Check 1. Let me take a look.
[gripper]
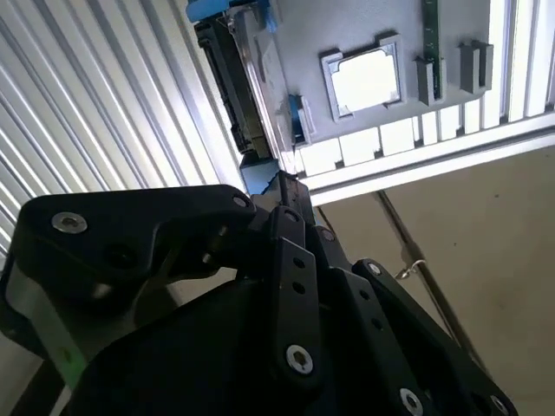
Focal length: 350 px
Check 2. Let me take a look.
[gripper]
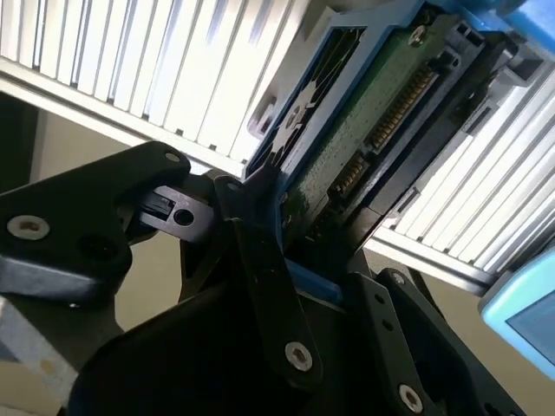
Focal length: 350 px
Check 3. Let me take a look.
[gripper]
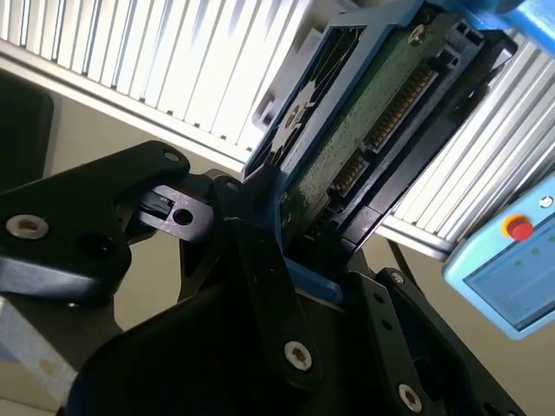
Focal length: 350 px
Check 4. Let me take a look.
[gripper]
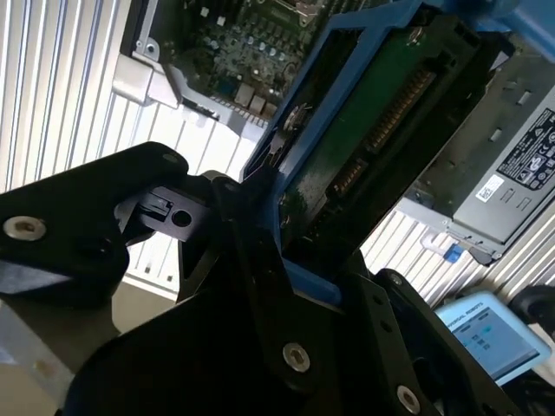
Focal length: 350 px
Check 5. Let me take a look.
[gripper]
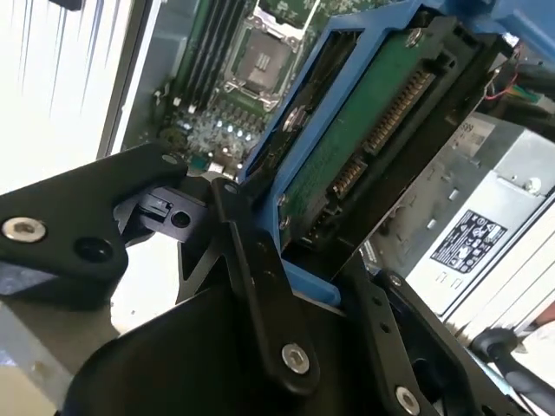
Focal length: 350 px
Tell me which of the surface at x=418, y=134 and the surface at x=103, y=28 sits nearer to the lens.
the surface at x=418, y=134
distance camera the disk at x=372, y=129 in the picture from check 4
about 0.102 metres
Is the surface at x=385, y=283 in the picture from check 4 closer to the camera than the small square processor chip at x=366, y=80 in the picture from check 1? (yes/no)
yes
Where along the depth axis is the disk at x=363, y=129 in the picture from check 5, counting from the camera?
about 0.105 metres
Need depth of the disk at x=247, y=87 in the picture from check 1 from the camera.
about 0.159 metres
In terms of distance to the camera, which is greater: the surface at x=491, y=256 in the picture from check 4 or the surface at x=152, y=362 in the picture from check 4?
the surface at x=491, y=256 in the picture from check 4
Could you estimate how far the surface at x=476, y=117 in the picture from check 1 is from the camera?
about 0.325 metres
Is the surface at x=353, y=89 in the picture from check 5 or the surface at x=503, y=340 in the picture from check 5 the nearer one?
the surface at x=353, y=89 in the picture from check 5
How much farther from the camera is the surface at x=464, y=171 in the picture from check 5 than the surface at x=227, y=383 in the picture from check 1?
0.297 metres
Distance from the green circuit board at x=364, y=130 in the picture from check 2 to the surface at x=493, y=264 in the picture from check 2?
about 0.427 metres
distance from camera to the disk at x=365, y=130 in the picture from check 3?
about 0.109 metres
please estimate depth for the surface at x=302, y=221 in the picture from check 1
about 0.122 metres
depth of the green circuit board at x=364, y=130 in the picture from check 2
about 0.110 metres
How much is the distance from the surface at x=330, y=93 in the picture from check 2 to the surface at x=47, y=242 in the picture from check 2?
about 0.112 metres
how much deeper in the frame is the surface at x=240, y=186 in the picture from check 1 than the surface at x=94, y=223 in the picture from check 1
about 0.293 metres
